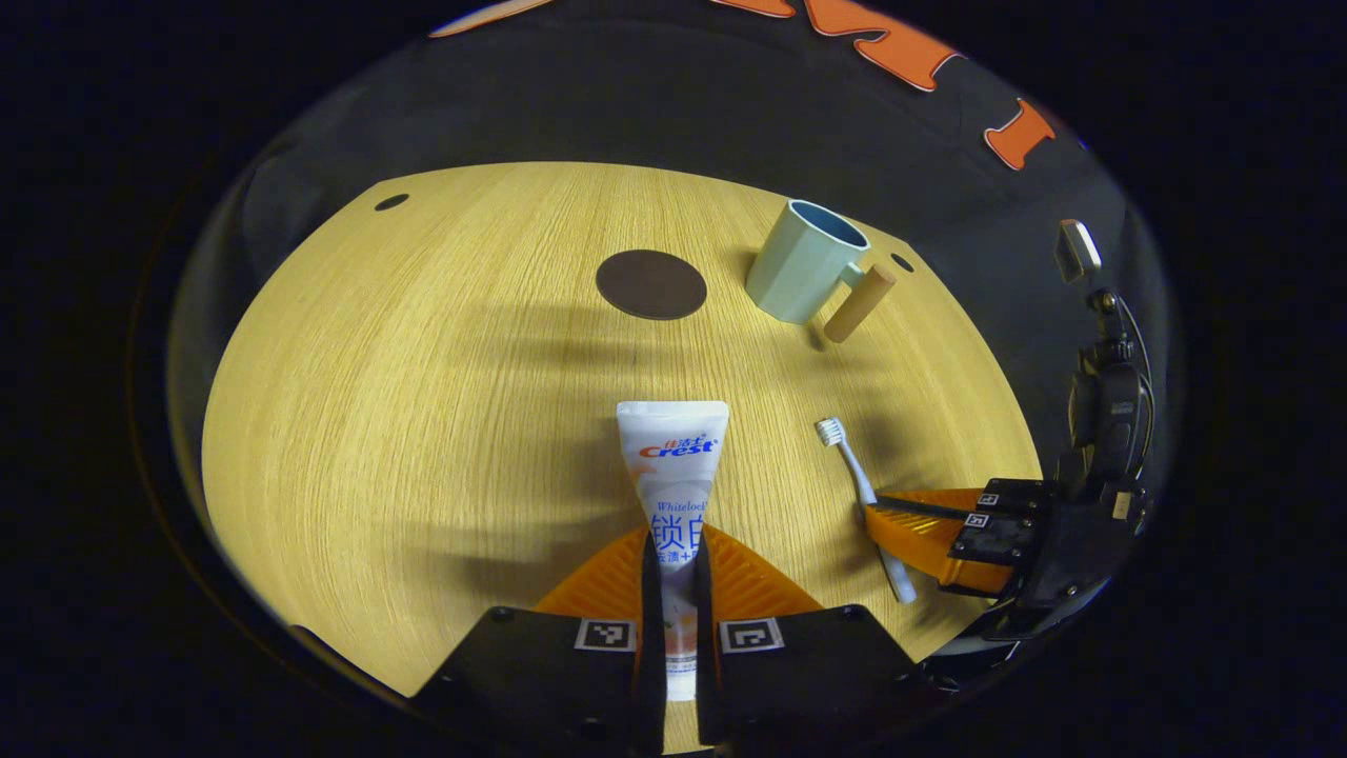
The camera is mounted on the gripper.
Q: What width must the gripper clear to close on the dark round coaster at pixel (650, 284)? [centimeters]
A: 9.3
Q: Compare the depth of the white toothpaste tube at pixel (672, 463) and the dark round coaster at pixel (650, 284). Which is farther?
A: dark round coaster
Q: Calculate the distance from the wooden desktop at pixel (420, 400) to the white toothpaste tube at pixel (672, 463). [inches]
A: 6.6
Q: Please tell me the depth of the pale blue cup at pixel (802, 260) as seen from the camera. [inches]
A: 9.0
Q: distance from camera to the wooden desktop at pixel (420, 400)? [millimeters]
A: 169
